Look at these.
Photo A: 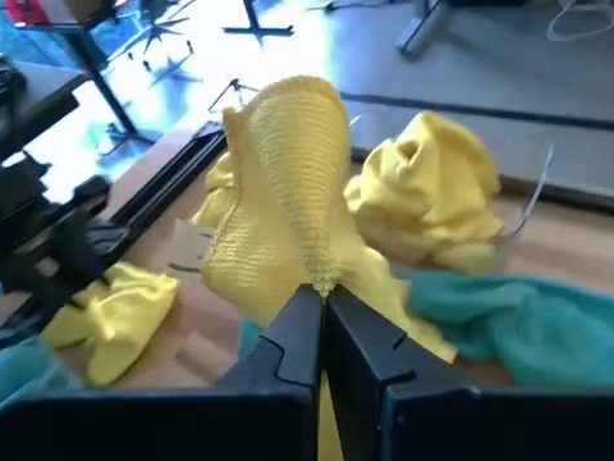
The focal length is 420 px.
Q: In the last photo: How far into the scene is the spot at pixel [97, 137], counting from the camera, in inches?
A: about 105.3 inches
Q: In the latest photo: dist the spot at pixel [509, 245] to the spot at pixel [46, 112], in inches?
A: about 35.7 inches
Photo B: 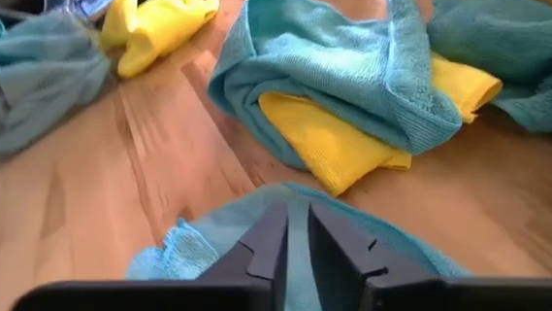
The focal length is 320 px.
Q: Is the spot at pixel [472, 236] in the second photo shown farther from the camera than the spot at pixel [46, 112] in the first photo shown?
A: nope
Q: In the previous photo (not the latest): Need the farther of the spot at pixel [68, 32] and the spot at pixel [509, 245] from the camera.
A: the spot at pixel [68, 32]
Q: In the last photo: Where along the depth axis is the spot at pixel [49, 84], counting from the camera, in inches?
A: about 15.8 inches
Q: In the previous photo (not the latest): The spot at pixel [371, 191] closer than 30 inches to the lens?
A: yep
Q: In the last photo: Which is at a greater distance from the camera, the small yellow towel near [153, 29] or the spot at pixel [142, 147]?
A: the small yellow towel near [153, 29]
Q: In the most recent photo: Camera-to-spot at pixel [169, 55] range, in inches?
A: about 17.4 inches
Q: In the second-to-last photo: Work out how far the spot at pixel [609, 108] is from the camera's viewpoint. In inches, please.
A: about 71.1 inches
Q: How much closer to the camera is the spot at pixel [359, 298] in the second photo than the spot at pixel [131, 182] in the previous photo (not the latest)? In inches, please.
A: 28.9 inches
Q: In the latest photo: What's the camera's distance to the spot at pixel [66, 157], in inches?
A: about 15.1 inches
